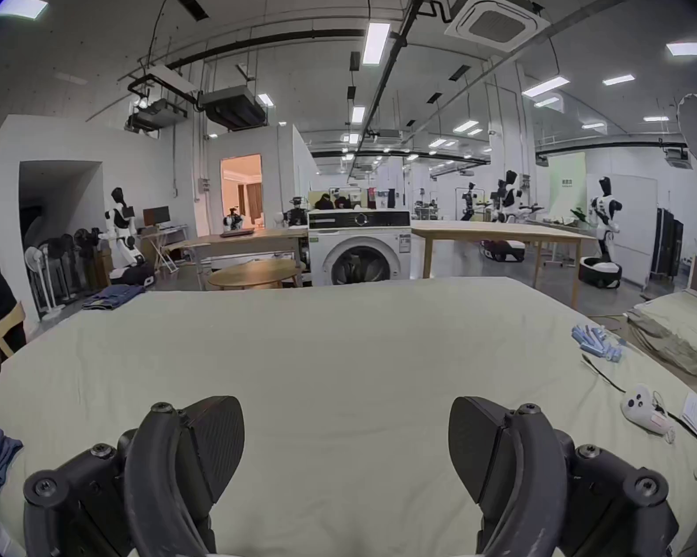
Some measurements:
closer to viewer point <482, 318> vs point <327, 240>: Point <482, 318>.
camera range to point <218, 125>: 5.31 m.
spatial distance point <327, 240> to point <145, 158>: 5.57 m.
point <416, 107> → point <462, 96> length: 2.00 m.
